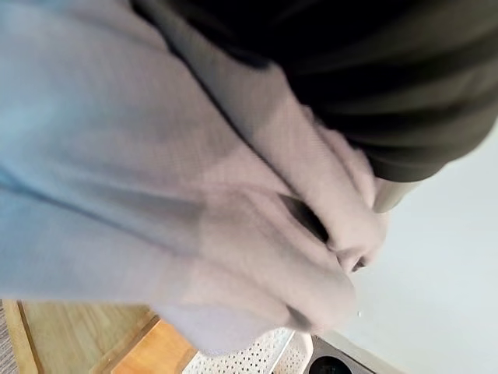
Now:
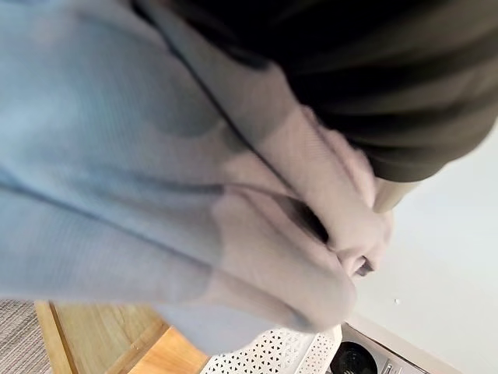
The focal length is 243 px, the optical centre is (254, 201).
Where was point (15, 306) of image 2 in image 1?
out of view
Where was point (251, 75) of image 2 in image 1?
moved
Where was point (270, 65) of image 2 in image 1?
on the gripper
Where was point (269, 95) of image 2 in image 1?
moved
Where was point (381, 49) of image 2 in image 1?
on the gripper
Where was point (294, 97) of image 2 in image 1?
on the gripper
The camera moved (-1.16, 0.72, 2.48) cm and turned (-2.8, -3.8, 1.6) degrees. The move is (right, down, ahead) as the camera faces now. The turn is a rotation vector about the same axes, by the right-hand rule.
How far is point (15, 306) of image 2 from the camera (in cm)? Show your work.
In image 1: out of view, so can't triangulate
Depth by eye ~ 52.6 cm
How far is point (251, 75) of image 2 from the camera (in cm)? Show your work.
In image 1: it moved, so can't triangulate
Depth by eye ~ 5.8 cm
